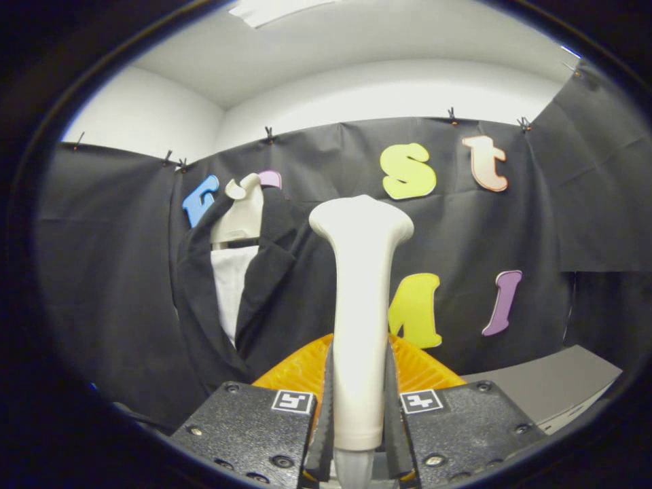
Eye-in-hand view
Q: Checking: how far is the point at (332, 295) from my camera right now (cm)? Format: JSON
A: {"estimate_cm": 28.2}
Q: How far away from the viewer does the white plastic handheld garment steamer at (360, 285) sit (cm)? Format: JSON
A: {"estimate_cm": 12.7}
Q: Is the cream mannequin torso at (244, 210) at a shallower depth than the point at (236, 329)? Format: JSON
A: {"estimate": false}
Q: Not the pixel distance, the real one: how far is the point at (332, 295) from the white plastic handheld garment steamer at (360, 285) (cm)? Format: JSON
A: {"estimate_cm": 16.3}
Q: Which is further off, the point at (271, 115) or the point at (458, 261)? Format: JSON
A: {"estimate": "point at (271, 115)"}
